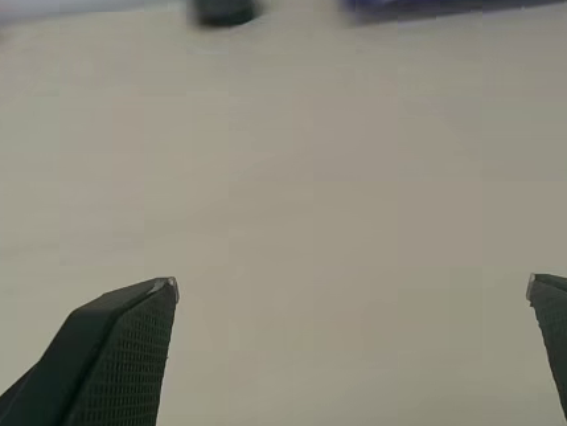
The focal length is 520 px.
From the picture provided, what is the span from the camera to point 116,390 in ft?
0.236

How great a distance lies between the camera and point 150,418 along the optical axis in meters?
0.085

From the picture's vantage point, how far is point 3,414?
0.062 metres

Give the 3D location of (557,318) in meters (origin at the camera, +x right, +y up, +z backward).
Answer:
(0.049, -0.019, -0.089)

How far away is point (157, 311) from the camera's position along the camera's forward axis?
9.4 centimetres

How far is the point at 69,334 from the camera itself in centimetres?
7.4

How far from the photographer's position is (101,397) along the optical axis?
67 millimetres

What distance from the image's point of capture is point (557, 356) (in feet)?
0.293

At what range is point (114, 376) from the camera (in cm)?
7.2

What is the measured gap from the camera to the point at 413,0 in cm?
41.7
